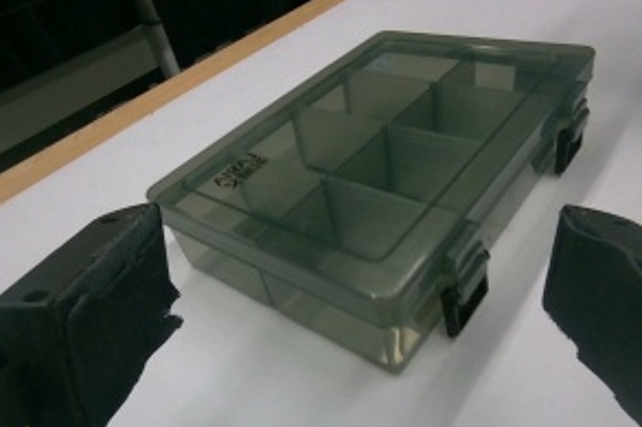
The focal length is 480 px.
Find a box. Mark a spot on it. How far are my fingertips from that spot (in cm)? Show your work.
Where the fingertips would meet: pixel (347, 229), depth ~ 10.8 cm
Box: pixel (340, 211), depth ~ 19.4 cm
Forward = object depth - fingertip depth = 19.4 - 10.8 = 8.6 cm
Right of the fingertips ~ 0.1 cm
Down from the fingertips ~ -1.1 cm
Distance = sqrt(forward**2 + right**2 + down**2) = sqrt(8.6**2 + 0.1**2 + (-1.1)**2) = 8.7 cm
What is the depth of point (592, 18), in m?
0.389
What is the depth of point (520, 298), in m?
0.193
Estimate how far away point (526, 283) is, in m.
0.199
